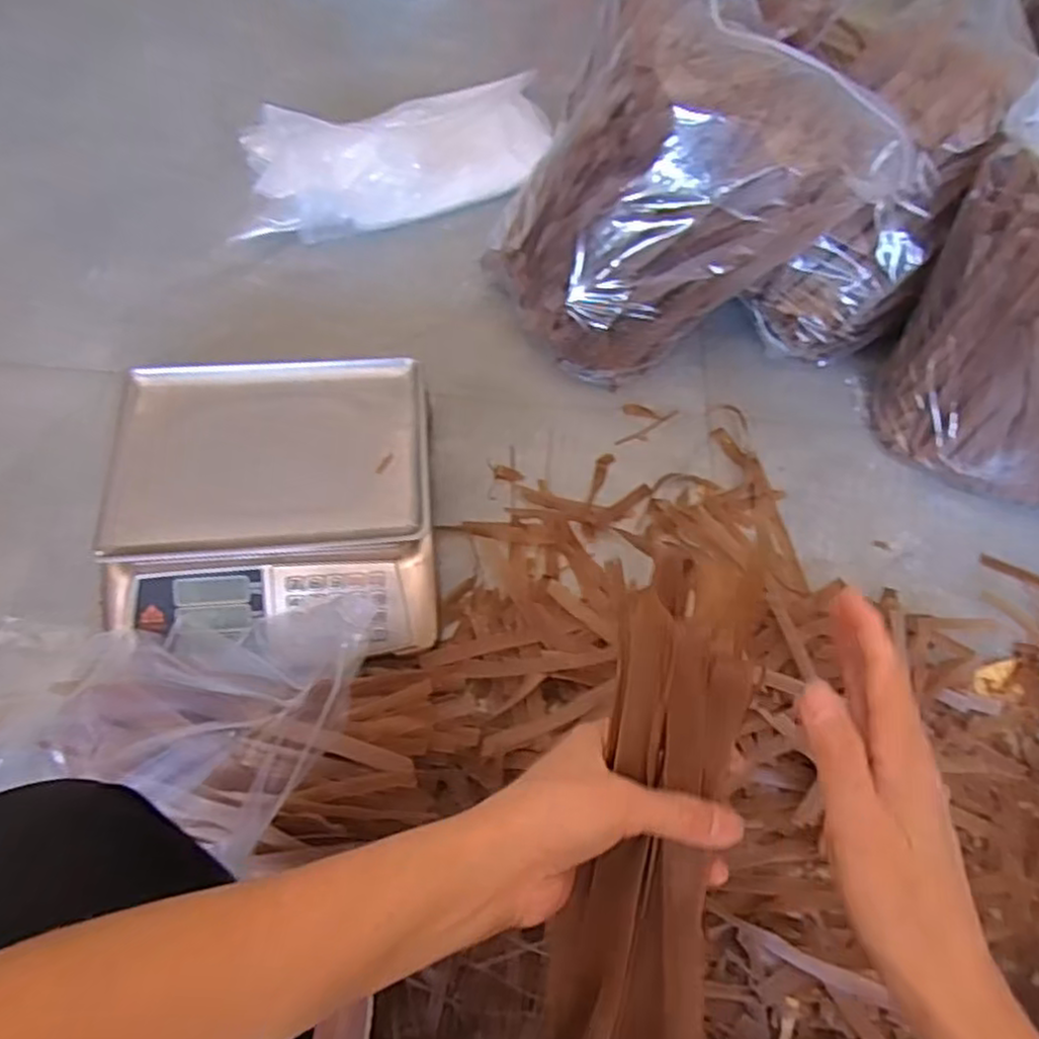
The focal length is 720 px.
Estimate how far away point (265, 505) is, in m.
0.73
